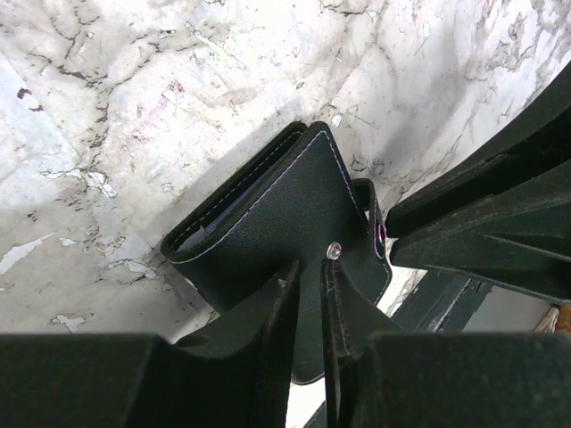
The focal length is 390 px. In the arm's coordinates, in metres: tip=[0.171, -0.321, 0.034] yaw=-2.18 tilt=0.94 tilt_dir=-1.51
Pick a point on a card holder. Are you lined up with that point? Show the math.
Card holder: at (290, 207)
Spot straight below the gripper: (269, 248)
Offset right in the image ≈ -0.004 m
Offset up in the image ≈ 0.024 m
Image right, in the arm's axes = (cos(yaw), sin(yaw)) = (cos(-2.18), sin(-2.18)) = (-0.572, -0.820)
Image up, in the arm's axes = (-sin(yaw), cos(yaw)) = (0.820, -0.572)
Move = offset right × image right + offset up × image up = -0.004 × (-0.572, -0.820) + 0.024 × (0.820, -0.572) = (0.022, -0.010) m
Target = tip + move = (0.171, -0.321) + (0.022, -0.010) = (0.193, -0.331) m
Distance to move = √(0.022² + (-0.010)²) = 0.024 m
Lined up (within 0.02 m)? 0.024 ≥ 0.02, so no
